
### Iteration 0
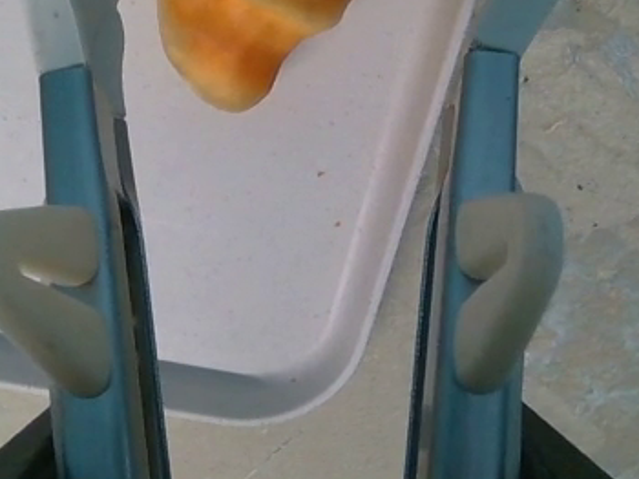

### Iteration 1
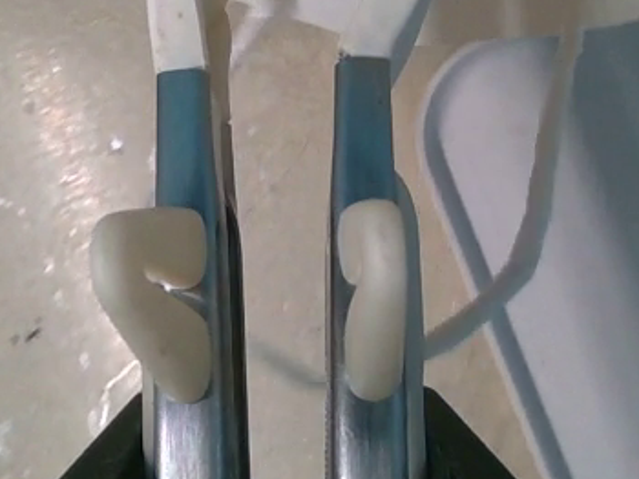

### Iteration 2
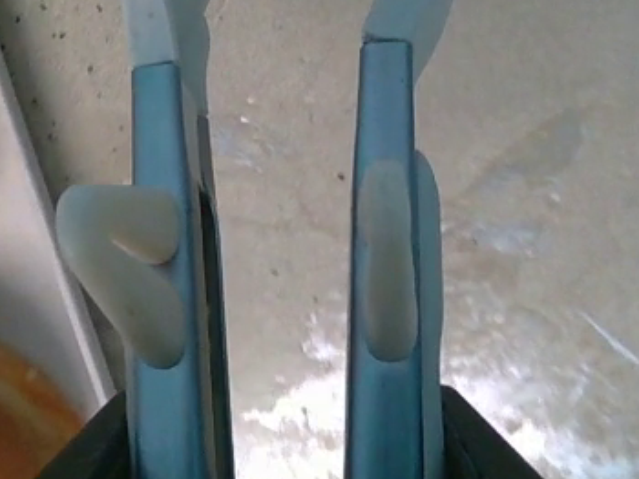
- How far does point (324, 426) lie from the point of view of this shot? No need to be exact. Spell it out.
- Twenty centimetres
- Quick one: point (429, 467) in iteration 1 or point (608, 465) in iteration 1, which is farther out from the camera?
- Point (608, 465) in iteration 1
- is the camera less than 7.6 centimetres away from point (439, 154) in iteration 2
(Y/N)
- N
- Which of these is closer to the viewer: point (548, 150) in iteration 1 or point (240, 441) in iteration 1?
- Point (240, 441) in iteration 1
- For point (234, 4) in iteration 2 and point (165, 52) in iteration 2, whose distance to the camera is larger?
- Point (234, 4) in iteration 2
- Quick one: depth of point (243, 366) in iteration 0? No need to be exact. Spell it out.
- Twenty-two centimetres
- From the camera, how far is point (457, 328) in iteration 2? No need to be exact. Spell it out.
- Nineteen centimetres
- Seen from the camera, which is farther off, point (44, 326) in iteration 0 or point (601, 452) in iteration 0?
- Point (601, 452) in iteration 0
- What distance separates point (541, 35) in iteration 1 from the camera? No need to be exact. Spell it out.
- Twenty-three centimetres
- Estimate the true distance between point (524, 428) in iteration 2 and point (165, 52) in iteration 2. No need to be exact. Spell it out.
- Sixteen centimetres
